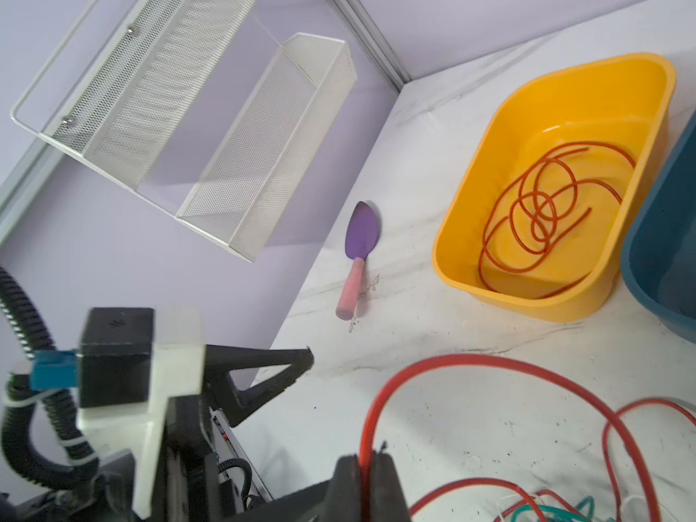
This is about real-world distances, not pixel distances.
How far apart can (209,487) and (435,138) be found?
1.761 ft

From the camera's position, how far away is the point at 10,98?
45.0cm

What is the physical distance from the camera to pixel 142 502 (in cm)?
16.6

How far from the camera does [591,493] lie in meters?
0.246

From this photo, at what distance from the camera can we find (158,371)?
0.146 meters

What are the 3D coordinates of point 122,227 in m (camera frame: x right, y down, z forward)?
(-0.325, -0.045, 0.527)

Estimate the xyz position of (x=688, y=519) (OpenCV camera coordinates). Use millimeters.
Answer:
(212, 151, 208)

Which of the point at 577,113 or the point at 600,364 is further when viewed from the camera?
the point at 577,113

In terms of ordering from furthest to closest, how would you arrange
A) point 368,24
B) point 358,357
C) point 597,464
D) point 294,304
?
1. point 368,24
2. point 294,304
3. point 358,357
4. point 597,464

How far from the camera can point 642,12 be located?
409 millimetres

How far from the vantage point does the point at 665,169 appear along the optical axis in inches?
9.80

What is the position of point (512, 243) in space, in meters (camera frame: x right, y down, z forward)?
(0.181, -0.018, 0.382)

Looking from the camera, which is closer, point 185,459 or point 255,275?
point 185,459

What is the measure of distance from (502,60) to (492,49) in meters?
0.080

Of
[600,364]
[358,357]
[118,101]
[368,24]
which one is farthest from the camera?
[368,24]

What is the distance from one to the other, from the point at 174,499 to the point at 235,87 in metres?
0.558

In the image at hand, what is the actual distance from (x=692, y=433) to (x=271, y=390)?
291 millimetres

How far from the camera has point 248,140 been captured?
58.7cm

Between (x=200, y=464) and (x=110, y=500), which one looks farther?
(x=200, y=464)

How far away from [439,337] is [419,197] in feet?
0.727

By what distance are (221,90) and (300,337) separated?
0.388 metres

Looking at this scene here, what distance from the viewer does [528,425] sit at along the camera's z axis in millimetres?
294

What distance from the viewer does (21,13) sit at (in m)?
0.446
